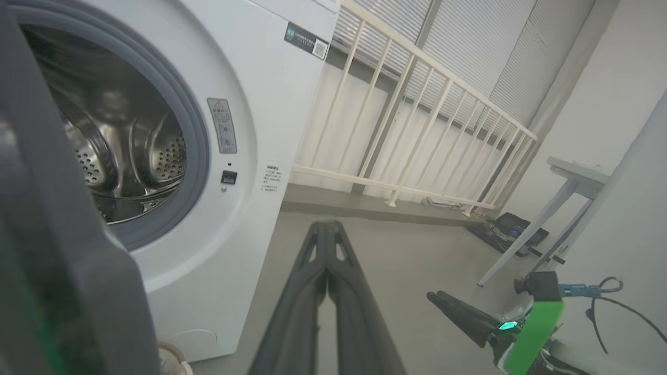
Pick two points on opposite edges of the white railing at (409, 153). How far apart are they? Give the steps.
Physical size ≈ 86.6 cm
Endpoints: (391, 205), (441, 64)
Size in the image = √((441 − 391)² + (205 − 64)²) = 150 px
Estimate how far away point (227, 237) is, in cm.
43.8
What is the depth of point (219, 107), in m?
0.343
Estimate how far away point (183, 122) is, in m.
0.348
